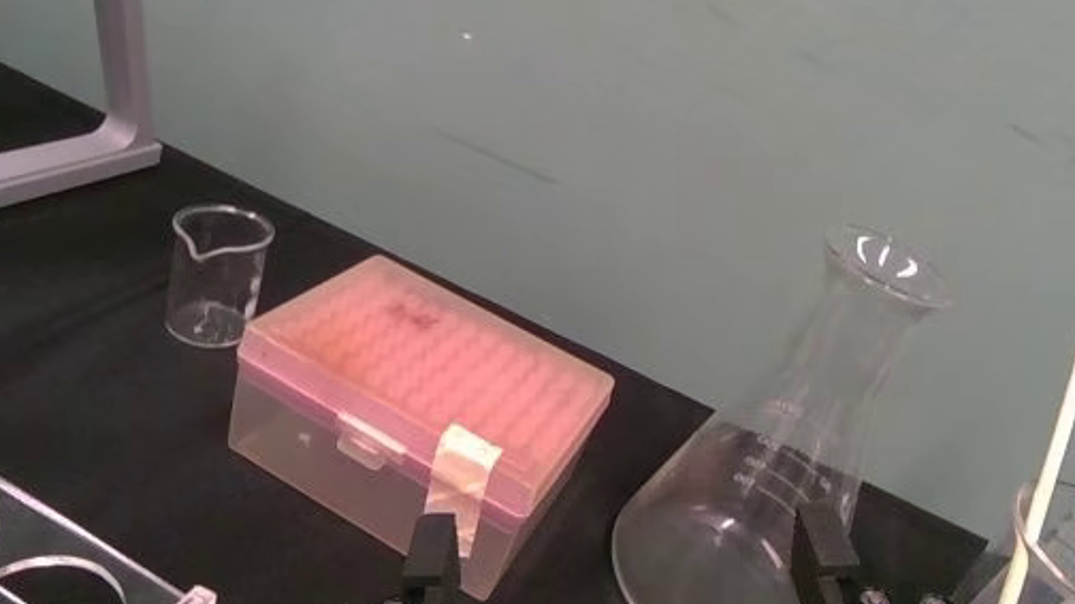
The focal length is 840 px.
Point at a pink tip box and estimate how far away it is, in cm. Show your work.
Position in the image: (372, 376)
Edges: (257, 320), (554, 493)
Size in pixels = √((554 - 257)² + (493 - 320)²) = 344 px
Real size ≈ 11.7 cm
Distance = focal length × real size / size in pixels = 840 × 11.7 / 344 = 28.6 cm
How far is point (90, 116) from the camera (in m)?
0.49
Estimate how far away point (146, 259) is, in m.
0.39
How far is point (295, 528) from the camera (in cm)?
29.1
